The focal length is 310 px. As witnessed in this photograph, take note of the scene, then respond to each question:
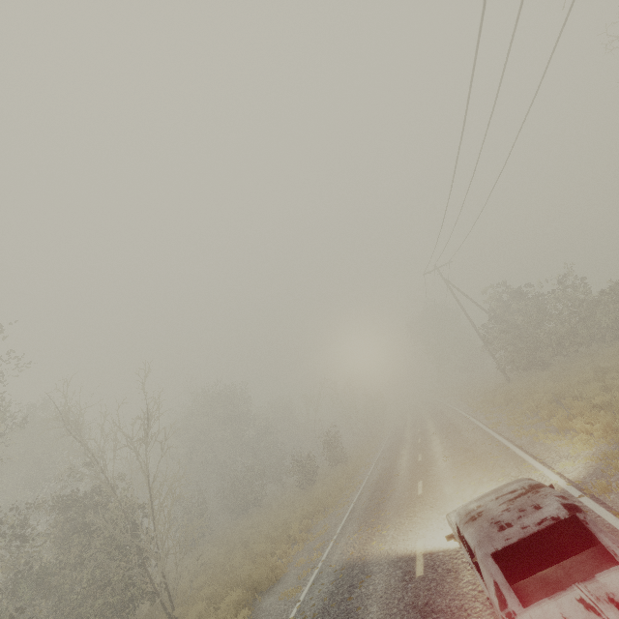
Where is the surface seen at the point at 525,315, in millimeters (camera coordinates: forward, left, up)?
(22672, -15835, -461)

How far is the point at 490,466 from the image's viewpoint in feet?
33.8

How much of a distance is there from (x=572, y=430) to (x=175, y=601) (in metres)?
17.1

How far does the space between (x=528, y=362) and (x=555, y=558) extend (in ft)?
73.1

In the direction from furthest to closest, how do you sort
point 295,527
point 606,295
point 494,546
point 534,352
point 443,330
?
point 443,330, point 534,352, point 606,295, point 295,527, point 494,546

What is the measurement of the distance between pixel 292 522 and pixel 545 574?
54.4 feet

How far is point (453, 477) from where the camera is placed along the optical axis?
10891mm

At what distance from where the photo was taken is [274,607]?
355 inches

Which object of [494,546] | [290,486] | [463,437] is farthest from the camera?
[290,486]

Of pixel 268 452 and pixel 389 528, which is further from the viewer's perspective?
pixel 268 452

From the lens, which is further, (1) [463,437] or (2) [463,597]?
(1) [463,437]

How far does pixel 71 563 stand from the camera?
12992mm

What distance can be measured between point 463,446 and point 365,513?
5.56m

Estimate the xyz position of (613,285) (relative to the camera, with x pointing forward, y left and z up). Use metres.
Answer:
(20.16, -19.81, 1.54)

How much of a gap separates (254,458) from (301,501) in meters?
13.1

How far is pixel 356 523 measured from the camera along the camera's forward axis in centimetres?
1162

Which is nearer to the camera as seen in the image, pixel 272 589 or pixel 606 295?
pixel 272 589

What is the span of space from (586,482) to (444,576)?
4076mm

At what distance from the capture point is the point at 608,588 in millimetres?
2969

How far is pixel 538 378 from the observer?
21578mm

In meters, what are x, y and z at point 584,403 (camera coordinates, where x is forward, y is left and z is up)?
(10.66, -9.47, -3.25)
